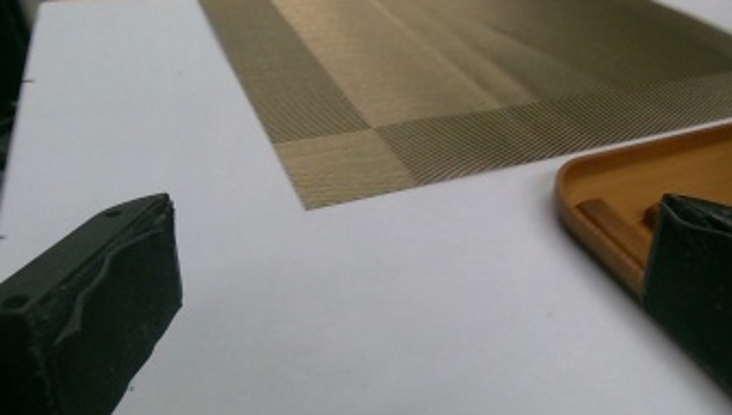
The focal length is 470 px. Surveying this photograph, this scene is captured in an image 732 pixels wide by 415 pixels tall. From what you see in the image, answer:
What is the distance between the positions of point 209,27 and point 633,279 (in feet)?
0.998

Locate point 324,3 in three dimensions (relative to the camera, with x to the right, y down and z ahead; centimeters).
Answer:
(-3.4, -17.0, 38.9)

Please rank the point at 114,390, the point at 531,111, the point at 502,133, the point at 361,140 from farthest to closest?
the point at 531,111 → the point at 502,133 → the point at 361,140 → the point at 114,390

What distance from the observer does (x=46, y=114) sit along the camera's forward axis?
9.30 inches

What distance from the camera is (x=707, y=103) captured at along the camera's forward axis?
0.328 metres

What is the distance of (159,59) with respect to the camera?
0.289 metres

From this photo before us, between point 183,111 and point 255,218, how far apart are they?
0.091 m

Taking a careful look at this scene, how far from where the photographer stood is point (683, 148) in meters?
0.263

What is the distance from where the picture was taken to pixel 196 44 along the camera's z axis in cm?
30.9

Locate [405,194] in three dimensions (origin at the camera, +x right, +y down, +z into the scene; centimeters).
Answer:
(1.8, -0.6, 21.9)

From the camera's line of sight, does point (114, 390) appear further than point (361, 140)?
No

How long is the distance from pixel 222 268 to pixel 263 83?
141 millimetres

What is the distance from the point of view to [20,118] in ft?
0.766

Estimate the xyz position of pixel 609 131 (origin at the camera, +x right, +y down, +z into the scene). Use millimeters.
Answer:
(147, -46, 285)

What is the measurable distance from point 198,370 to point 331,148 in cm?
12.7

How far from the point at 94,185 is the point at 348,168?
113 mm

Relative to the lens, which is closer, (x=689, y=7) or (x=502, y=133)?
(x=502, y=133)

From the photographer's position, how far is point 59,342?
59mm

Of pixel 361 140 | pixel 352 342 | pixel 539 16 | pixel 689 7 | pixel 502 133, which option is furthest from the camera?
pixel 689 7

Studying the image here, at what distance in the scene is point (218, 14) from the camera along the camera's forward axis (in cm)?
35.0

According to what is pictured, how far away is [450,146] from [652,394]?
14.3cm

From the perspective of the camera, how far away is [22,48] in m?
1.135

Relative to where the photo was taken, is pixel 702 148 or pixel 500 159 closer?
pixel 500 159
